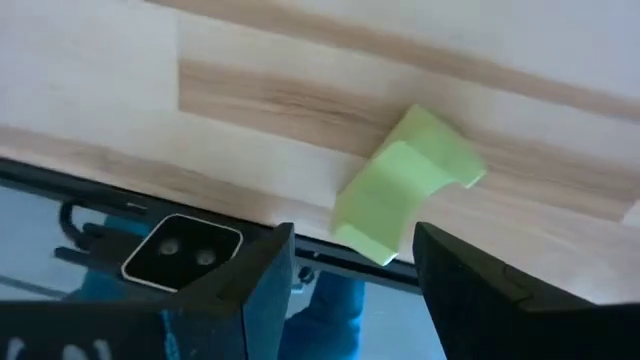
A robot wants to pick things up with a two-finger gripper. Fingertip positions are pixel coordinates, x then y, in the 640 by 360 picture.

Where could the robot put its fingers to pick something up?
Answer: [[352, 128], [433, 206]]

